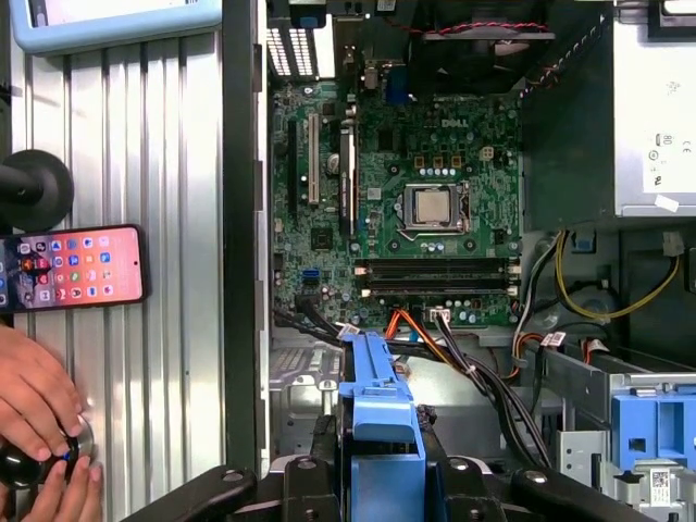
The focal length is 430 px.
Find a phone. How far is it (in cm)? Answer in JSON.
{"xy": [85, 266], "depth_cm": 42.6}
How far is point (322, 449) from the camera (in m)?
0.121
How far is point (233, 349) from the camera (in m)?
0.267
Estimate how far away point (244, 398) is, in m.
0.267
